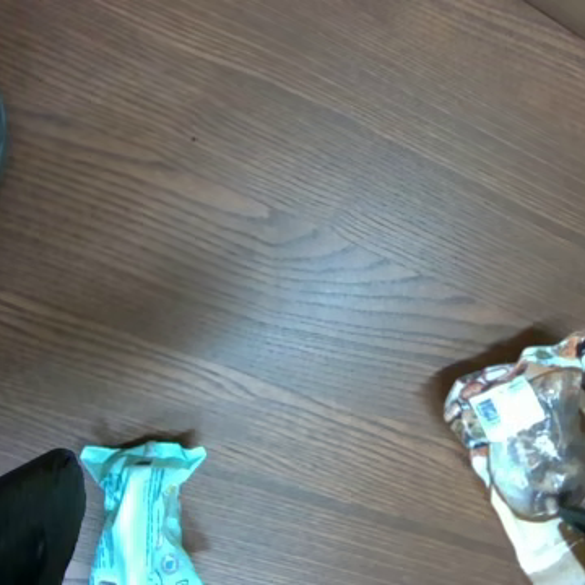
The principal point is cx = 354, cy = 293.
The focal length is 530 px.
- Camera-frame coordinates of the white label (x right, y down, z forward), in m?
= (0.123, 0.092, 0.424)
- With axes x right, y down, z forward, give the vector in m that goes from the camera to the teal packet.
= (-0.139, 0.116, 0.340)
